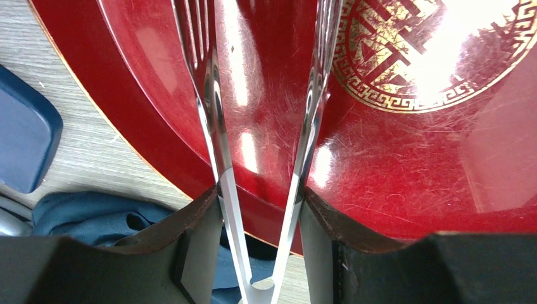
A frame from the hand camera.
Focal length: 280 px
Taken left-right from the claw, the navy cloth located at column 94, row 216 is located 160 millimeters left.
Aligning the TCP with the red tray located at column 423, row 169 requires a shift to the right.
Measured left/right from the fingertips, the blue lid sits 168 millimeters left.
